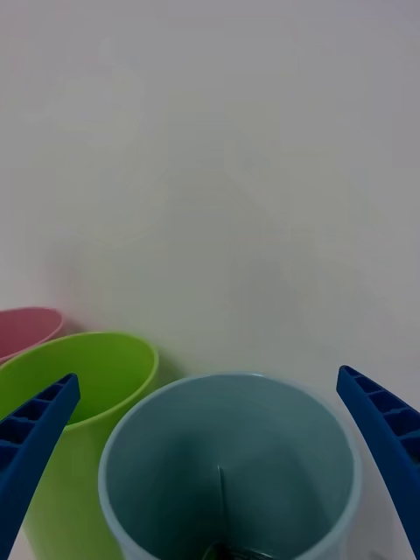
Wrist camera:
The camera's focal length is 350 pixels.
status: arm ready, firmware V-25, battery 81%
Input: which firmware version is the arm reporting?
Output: The arm is reporting firmware V-25.
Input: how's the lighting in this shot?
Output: soft and a bit dim
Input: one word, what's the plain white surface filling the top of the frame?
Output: Wall
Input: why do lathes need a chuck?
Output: The chuck grips the workpiece so it can spin securely while it's being cut.
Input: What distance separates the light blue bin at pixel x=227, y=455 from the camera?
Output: The camera is 0.311 m from the light blue bin at pixel x=227, y=455.
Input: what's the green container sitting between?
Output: the pink and blue-gray ones
